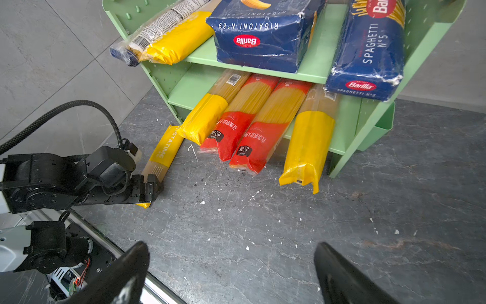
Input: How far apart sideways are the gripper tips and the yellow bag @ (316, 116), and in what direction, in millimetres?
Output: right 165
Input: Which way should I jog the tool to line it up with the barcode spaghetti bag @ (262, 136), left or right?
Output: right
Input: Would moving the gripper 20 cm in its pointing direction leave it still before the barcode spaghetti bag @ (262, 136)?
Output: Yep.
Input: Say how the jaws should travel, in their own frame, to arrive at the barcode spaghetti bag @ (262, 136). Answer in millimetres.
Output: right 55, down 40, forward 260
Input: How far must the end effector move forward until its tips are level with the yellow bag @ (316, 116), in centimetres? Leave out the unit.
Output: 27.9
